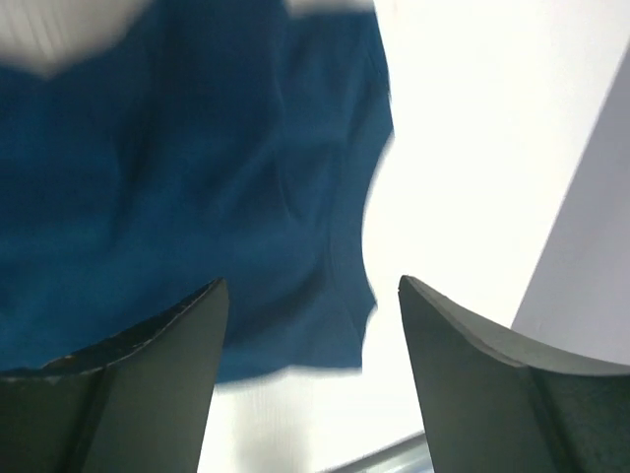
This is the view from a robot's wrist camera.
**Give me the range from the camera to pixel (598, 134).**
33.0 cm.

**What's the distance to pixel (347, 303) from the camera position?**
29.4 cm.

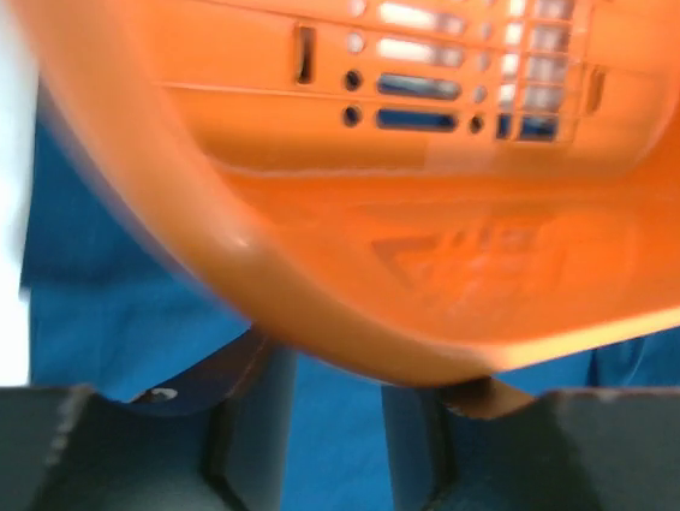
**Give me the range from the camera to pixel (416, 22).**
20.6 cm.

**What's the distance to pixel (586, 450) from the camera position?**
3.1 cm.

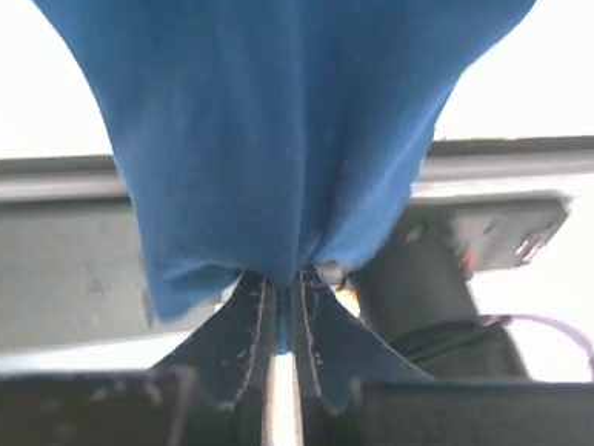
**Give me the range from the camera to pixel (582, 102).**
29.9 cm.

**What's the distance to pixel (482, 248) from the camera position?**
37.2 cm.

